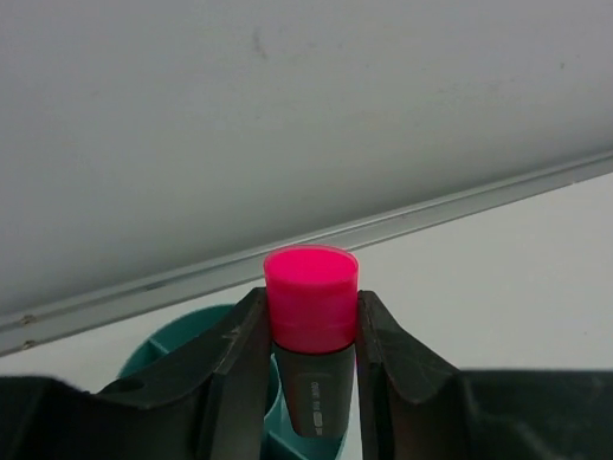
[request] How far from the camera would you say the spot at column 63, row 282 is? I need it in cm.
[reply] The depth is 46.9 cm.
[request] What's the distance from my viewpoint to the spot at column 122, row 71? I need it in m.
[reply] Depth: 0.371 m.
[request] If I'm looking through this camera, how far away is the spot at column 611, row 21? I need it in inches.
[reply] 21.5 in or so.
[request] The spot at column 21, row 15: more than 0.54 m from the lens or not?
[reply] nope
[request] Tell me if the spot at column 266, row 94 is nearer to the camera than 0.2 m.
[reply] nope
